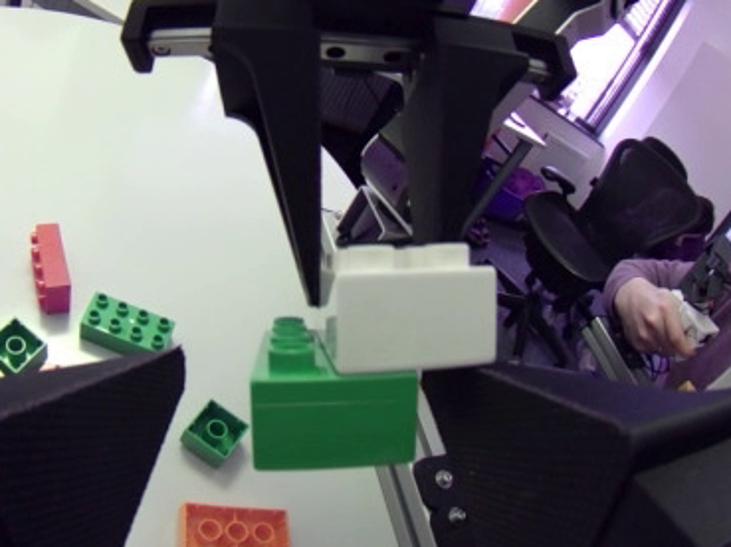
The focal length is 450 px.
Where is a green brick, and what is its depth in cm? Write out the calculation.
Position in the image: (325, 395)
Opposite edges: (250, 394), (417, 394)
Size in pixels = 417 - 250 = 167 px
Real size ≈ 3.1 cm
Distance from the camera = focal length * real size / size in pixels = 450 * 3.1 / 167 = 8.4 cm
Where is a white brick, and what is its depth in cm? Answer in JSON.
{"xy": [411, 308], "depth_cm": 8.3}
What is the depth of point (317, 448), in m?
0.08
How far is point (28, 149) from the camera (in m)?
0.40
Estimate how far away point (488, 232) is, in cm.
238.0
